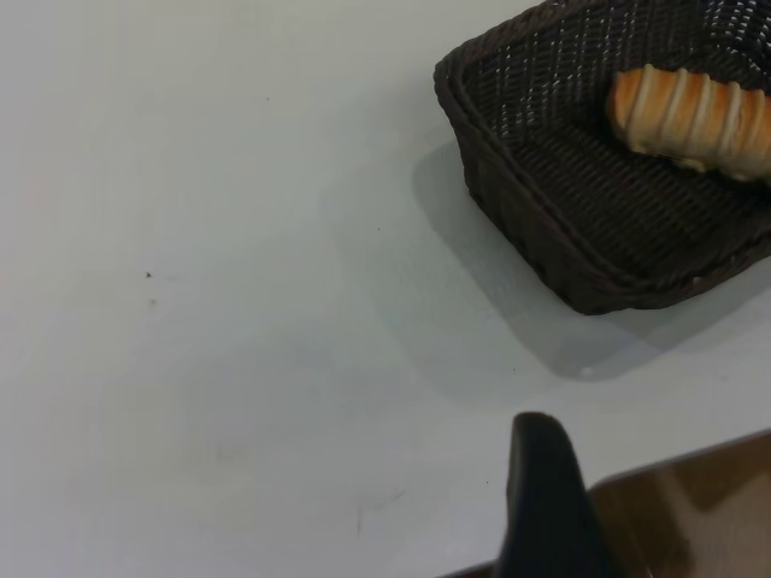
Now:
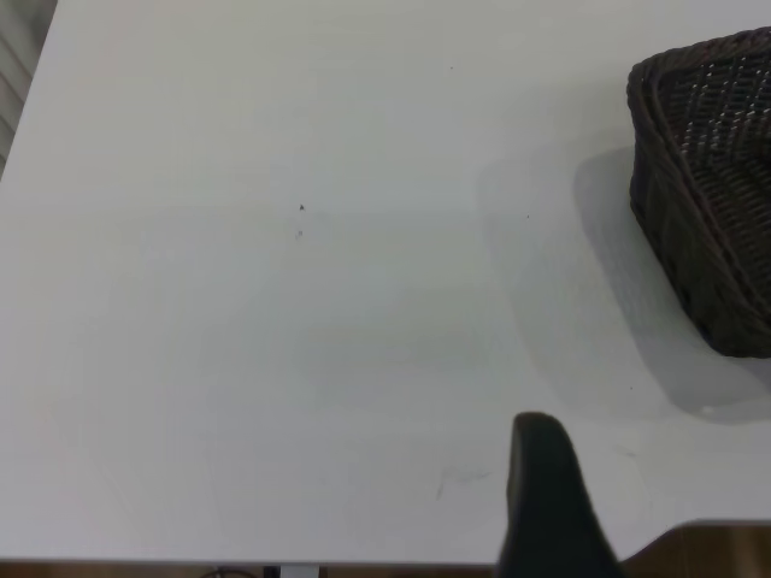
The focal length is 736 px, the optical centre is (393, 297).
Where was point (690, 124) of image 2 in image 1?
[504, 106]
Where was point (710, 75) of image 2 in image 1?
[509, 57]
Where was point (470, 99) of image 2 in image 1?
[293, 126]
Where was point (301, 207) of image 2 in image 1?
[148, 275]
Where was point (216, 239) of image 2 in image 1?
[63, 330]
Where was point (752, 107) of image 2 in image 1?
[556, 77]
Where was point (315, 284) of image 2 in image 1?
[180, 351]
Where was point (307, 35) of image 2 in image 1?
[110, 96]
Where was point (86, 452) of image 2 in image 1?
out of view
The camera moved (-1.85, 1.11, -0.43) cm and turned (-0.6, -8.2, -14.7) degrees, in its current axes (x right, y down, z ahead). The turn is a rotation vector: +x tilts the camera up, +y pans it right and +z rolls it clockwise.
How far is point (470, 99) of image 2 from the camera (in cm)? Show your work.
Same point in image 1: (293, 126)
Lens distortion: small
Without the rotation = (293, 126) rotated by (0.6, 8.2, 14.7) degrees = (445, 112)
Shift in x = 445 − 470 = -25 px
Pixels from centre = 445 − 393 = 52 px
Depth = (focal length × move right − pixels from centre × move ahead) ÷ shift = (736 × (-1.85) − 52 × (-0.43)) ÷ (-25) = (-1361.6 − (-22.36)) ÷ (-25) = -1339.24 ÷ (-25) = 53.6 cm
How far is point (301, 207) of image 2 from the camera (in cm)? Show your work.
Same point in image 1: (148, 275)
Lens distortion: small
Without the rotation = (148, 275) rotated by (0.6, 8.2, 14.7) degrees = (273, 222)
Shift in x = 273 − 301 = -28 px
Pixels from centre = 273 − 393 = -120 px
Depth = (focal length × move right − pixels from centre × move ahead) ÷ shift = (736 × (-1.85) − (-120) × (-0.43)) ÷ (-28) = (-1361.6 − 51.6) ÷ (-28) = -1413.2 ÷ (-28) = 50.5 cm
